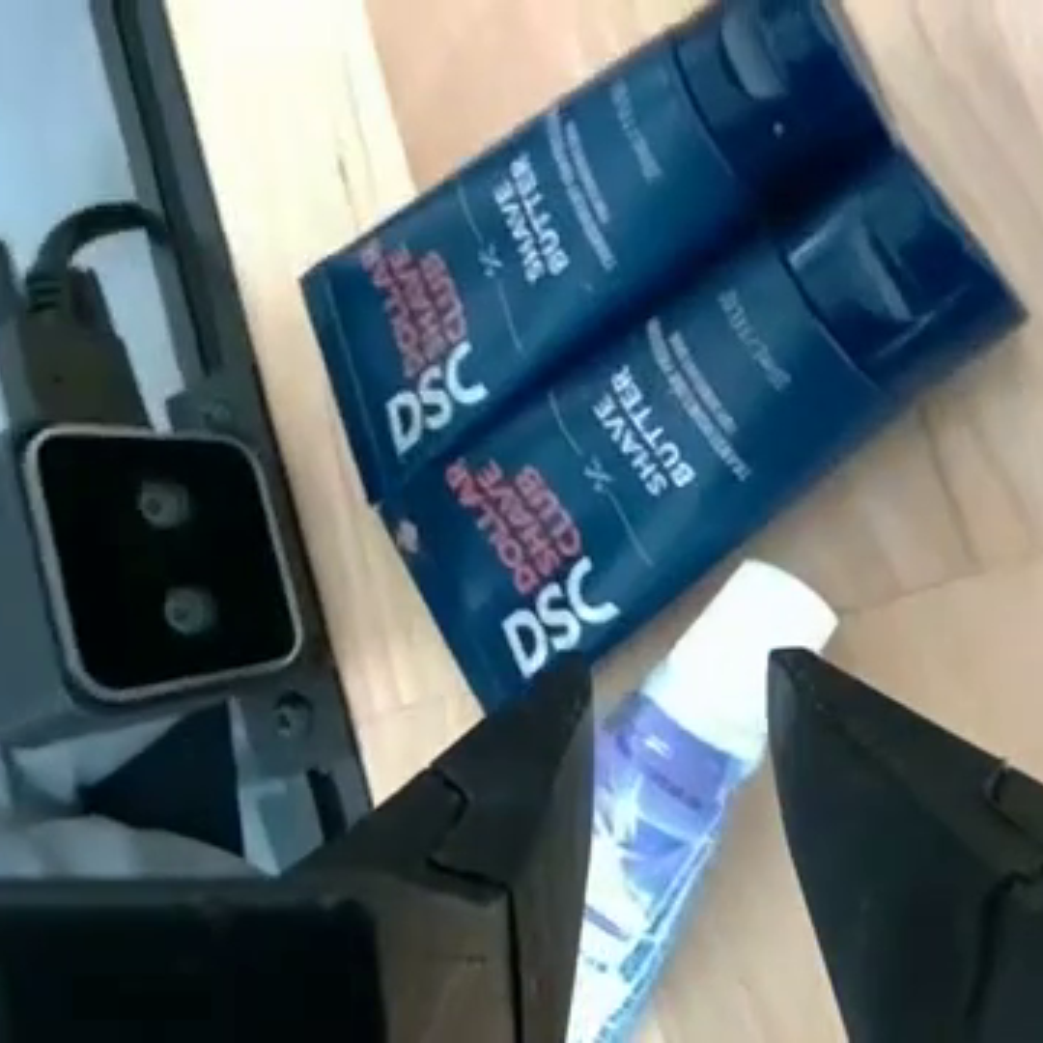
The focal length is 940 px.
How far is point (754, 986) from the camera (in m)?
0.142
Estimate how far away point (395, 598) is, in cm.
16.8
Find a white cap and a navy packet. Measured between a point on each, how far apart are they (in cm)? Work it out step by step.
White cap: at (766, 612), depth ~ 12.8 cm
Navy packet: at (572, 520), depth ~ 13.8 cm
Difference across the image ~ 3.0 cm
Depth difference = 13.8 - 12.8 = 1.0 cm
Total distance = sqrt(difference across the image**2 + depth difference**2) = sqrt(3.0**2 + 1.0**2) = 3.2 cm
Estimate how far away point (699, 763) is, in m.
0.127
